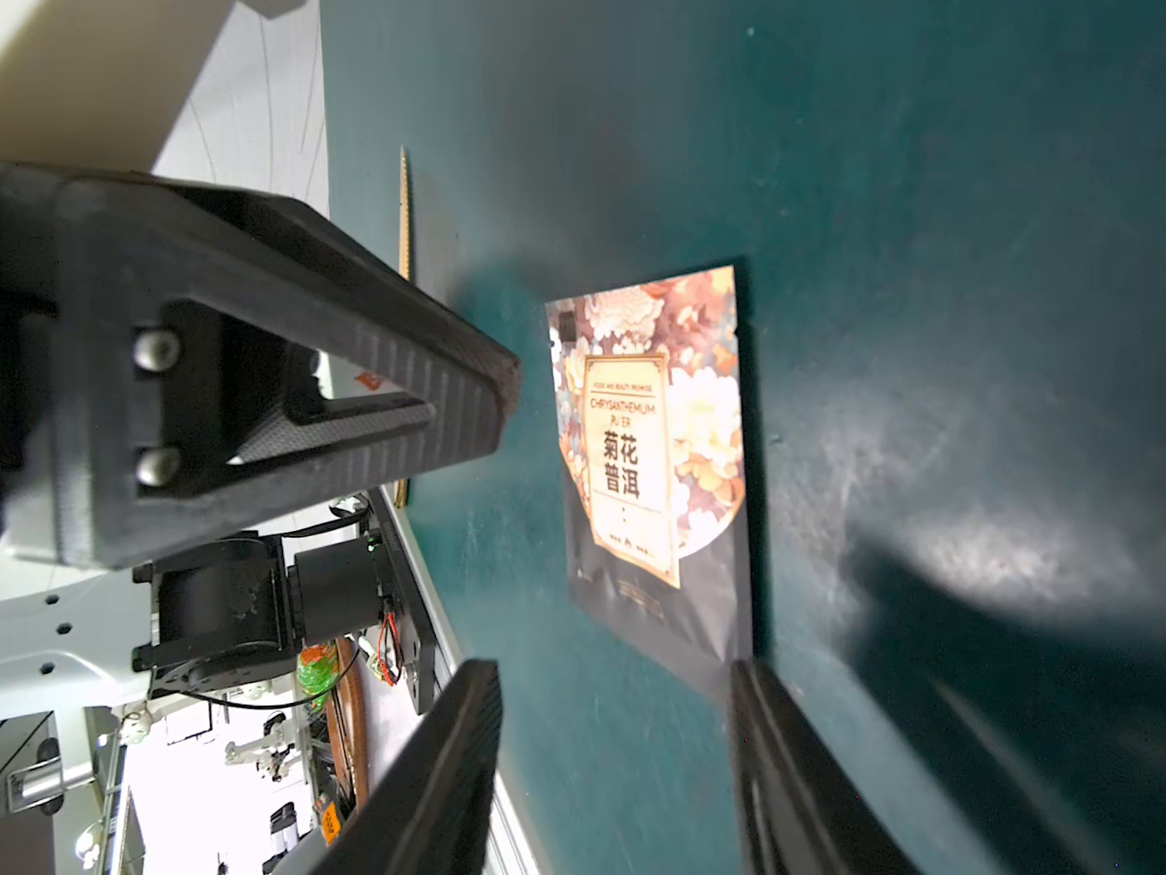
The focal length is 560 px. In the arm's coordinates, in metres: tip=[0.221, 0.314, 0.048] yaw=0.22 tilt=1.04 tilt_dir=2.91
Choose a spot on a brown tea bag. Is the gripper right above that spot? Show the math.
Brown tea bag: pixel (646, 446)
Where the gripper would land: (760, 631)
Gap right in the picture ≈ -0.036 m
Gap up in the picture ≈ 0.031 m
Picture right, in the arm's axes = (cos(yaw), sin(yaw)) = (cos(0.22), sin(0.22)) = (0.976, 0.218)
Picture up, in the arm's axes = (-sin(yaw), cos(yaw)) = (-0.218, 0.976)
Move = gap right × picture right + gap up × picture up = -0.036 × (0.976, 0.218) + 0.031 × (-0.218, 0.976) = (-0.042, 0.022) m
New position = tip + move = (0.221, 0.314) + (-0.042, 0.022) = (0.179, 0.336) m
Length of the move = √((-0.042)² + 0.022²) = 0.047 m
Lined up (within 0.02 m)? 0.047 ≥ 0.02, so no
